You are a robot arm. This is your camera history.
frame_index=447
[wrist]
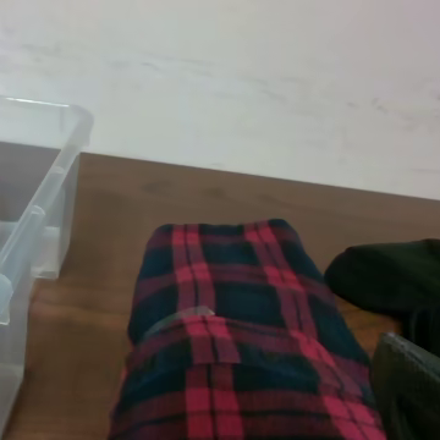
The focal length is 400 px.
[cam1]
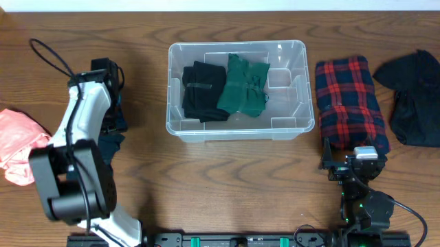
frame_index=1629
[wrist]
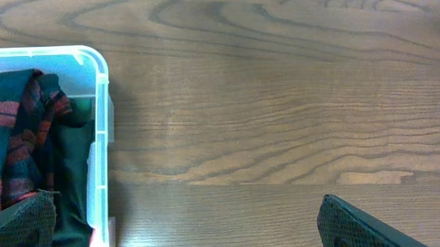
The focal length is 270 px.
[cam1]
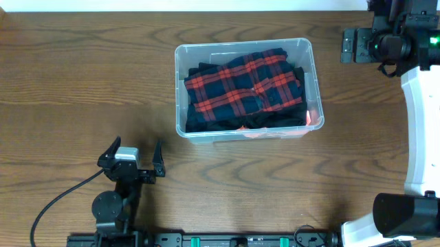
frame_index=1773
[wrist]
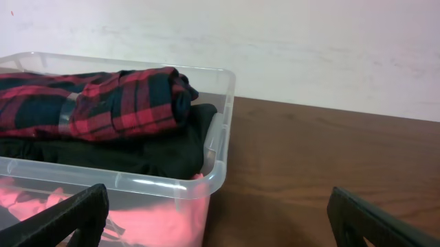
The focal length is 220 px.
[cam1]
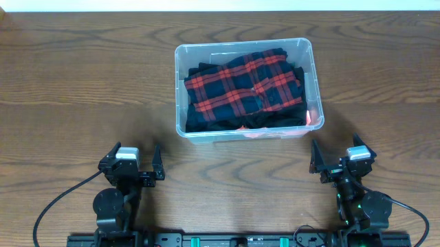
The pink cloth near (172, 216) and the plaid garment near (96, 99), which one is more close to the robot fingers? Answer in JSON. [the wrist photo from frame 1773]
{"result": "pink cloth"}
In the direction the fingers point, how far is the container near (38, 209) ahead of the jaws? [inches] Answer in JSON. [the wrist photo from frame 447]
{"result_in": 4.3}
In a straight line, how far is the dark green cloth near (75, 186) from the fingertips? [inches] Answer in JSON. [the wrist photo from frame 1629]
{"result_in": 8.2}
